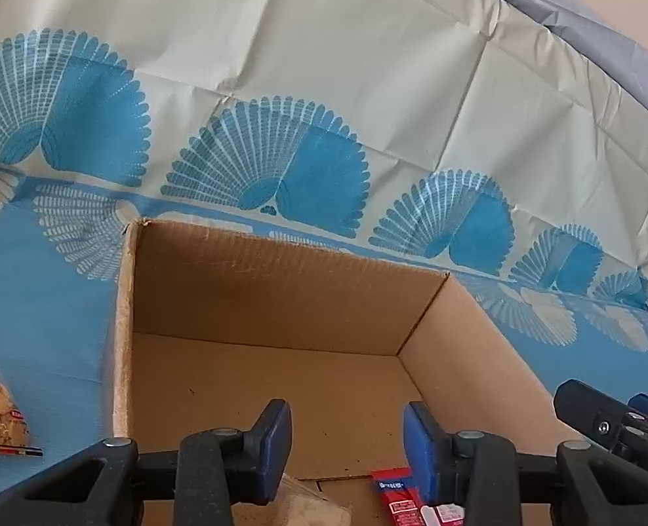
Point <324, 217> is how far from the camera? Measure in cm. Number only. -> 65.1
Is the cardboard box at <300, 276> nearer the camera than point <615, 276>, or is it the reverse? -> cardboard box at <300, 276>
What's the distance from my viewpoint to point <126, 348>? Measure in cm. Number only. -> 21.3
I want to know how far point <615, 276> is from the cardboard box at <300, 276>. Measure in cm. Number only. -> 88.0
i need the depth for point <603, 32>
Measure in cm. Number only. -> 76.1
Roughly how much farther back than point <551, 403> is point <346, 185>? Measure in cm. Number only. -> 33.4
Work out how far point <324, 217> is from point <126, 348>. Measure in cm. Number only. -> 45.8
